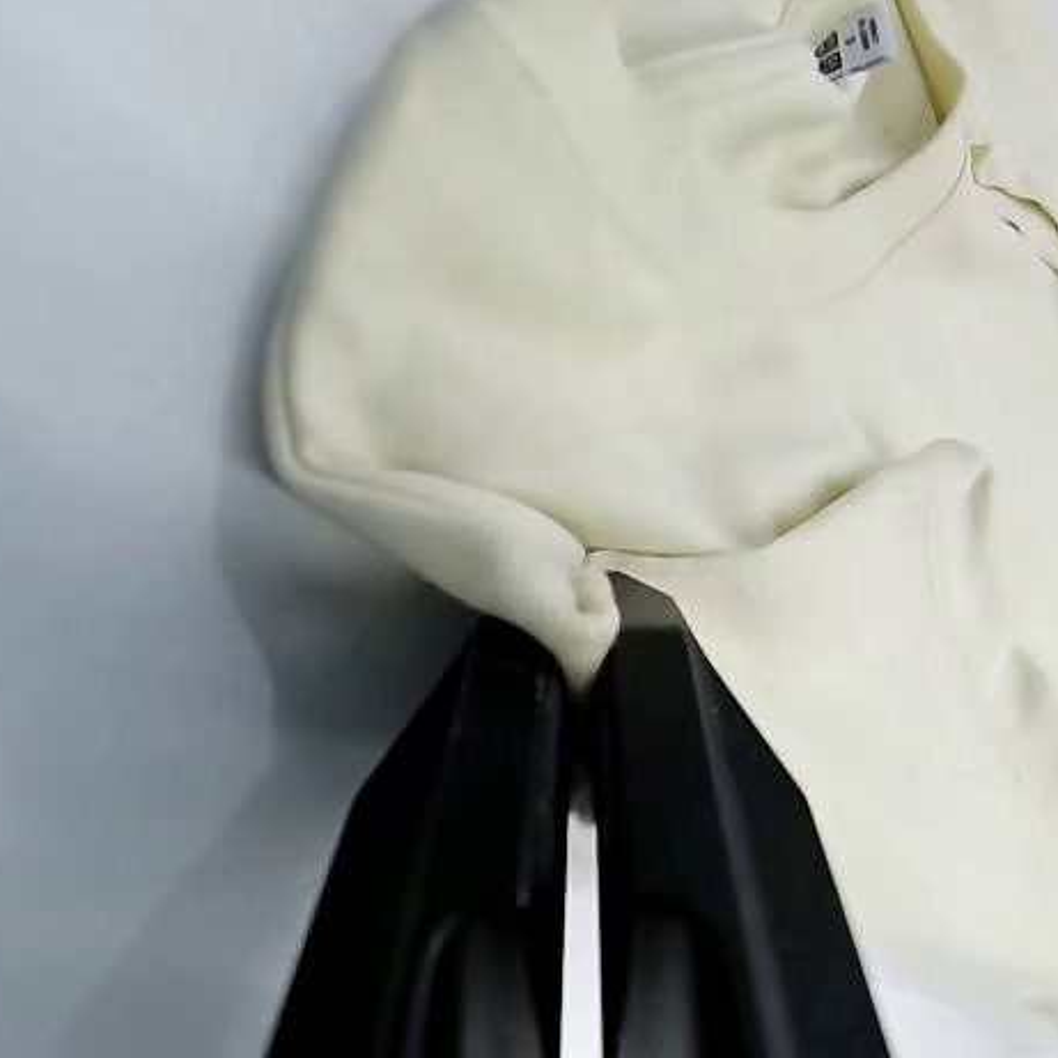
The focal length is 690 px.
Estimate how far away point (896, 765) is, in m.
0.14
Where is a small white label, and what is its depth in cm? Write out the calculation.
Pixel: (861, 42)
Edges: (845, 18), (865, 69)
Size in pixels = √((865 - 845)² + (69 - 18)²) = 55 px
True size ≈ 1.3 cm
Depth = focal length · true size / size in pixels = 690 · 1.3 / 55 = 16.3 cm
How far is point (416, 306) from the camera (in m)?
0.08
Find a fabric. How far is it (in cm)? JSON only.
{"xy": [710, 322], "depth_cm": 12.0}
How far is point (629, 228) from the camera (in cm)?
10.9
